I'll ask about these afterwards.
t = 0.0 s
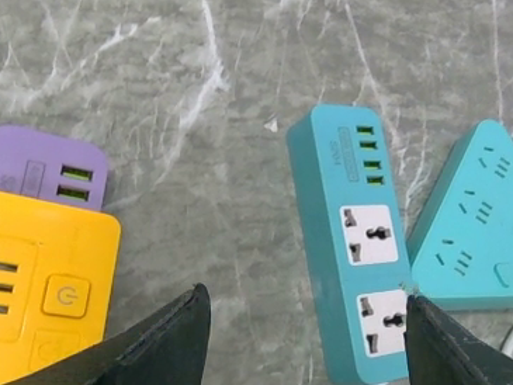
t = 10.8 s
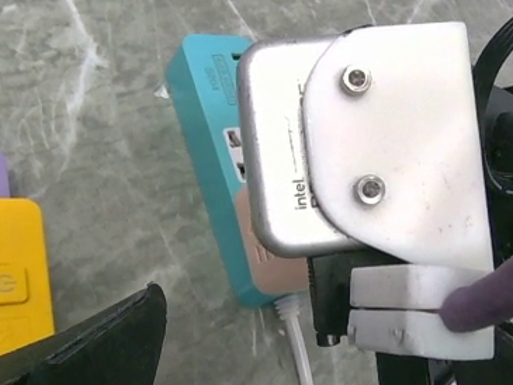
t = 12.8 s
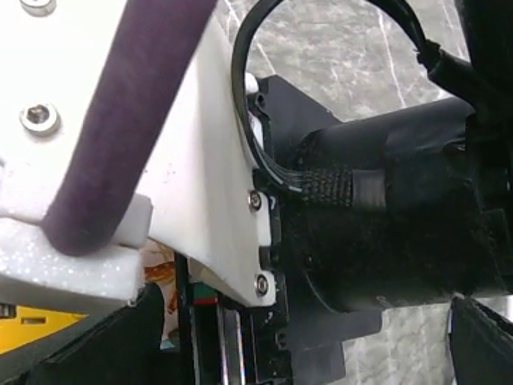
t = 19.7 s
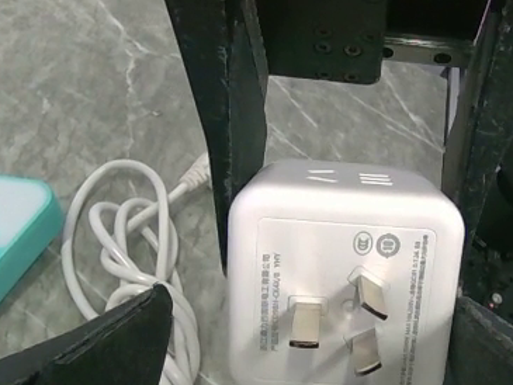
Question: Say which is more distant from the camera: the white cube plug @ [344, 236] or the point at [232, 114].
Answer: point at [232, 114]

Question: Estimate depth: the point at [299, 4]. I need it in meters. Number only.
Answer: 0.170

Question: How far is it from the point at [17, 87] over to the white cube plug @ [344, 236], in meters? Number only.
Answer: 0.426

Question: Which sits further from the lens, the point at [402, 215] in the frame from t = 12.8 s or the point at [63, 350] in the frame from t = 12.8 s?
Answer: point at [402, 215] in the frame from t = 12.8 s

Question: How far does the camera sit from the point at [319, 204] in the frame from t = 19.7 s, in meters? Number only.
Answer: 0.127

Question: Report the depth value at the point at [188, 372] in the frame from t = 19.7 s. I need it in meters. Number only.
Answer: 0.339

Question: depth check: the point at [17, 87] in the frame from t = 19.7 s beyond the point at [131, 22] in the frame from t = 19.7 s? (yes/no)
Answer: No

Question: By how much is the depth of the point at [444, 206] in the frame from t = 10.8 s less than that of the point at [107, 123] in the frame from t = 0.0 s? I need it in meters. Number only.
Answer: 0.199

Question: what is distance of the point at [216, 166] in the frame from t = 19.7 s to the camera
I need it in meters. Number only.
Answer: 0.156

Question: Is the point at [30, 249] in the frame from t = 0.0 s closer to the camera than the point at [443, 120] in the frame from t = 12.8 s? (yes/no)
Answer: No

